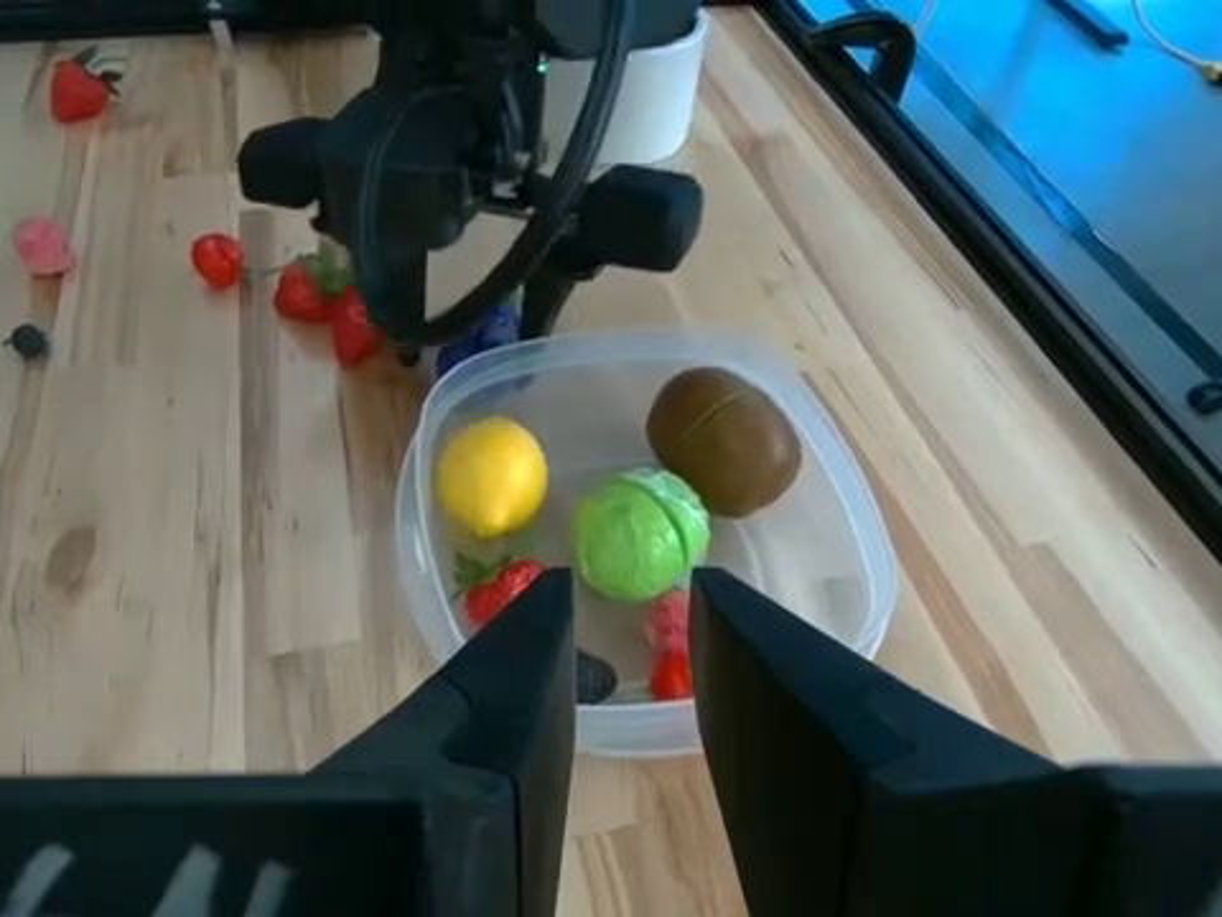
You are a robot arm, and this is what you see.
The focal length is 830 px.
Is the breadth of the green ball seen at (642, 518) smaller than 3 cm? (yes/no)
no

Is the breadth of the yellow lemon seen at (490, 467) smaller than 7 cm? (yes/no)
yes

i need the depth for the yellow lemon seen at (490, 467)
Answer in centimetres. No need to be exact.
The depth is 31 cm.

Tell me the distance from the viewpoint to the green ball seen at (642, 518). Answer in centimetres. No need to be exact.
About 30 cm.

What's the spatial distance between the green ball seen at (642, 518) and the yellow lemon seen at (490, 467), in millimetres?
Around 60 mm, point to point.

